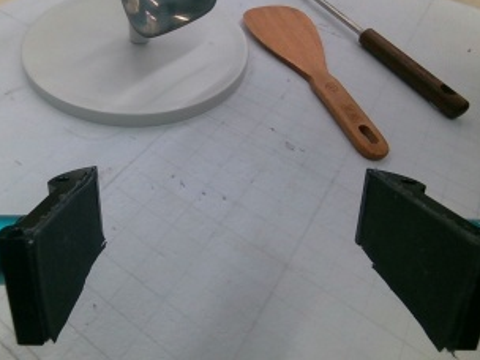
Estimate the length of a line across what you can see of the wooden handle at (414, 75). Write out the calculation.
True span ≈ 12.4 cm
Edges: (360, 35), (462, 112)
Span in pixels = √((462 − 360)² + (112 − 35)²) = 128 px
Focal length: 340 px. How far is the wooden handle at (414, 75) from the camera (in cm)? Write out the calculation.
Depth = focal length × true span ÷ span in pixels = 340 × 12.4 ÷ 128 = 32.9 cm
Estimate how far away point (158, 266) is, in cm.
20.2
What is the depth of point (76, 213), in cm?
8.5
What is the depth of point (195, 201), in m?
0.231
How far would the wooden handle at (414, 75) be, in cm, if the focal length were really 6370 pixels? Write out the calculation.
Depth = focal length × true span ÷ span in pixels = 6370 × 12.4 ÷ 128 = 617.1 cm
